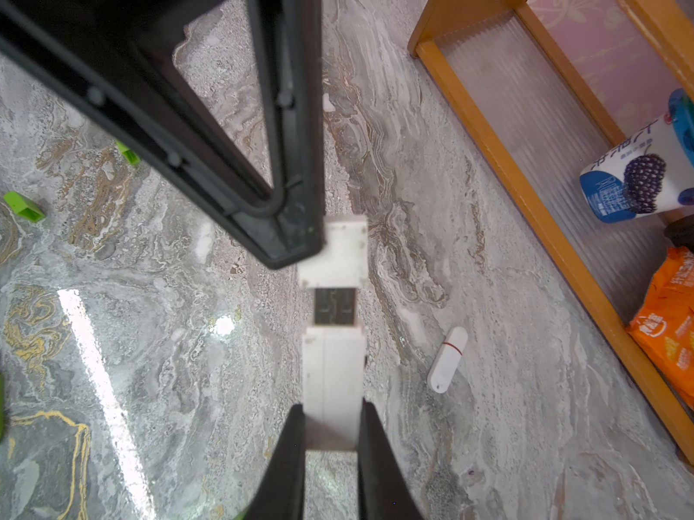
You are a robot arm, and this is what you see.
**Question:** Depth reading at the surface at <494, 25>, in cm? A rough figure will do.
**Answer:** 38

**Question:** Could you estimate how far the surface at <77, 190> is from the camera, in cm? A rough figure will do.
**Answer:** 22

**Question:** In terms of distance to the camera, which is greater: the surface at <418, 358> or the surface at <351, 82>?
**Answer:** surface at <351, 82>

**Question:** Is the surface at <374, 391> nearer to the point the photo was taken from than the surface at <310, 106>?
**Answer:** No

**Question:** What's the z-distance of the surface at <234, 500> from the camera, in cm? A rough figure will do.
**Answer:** 20

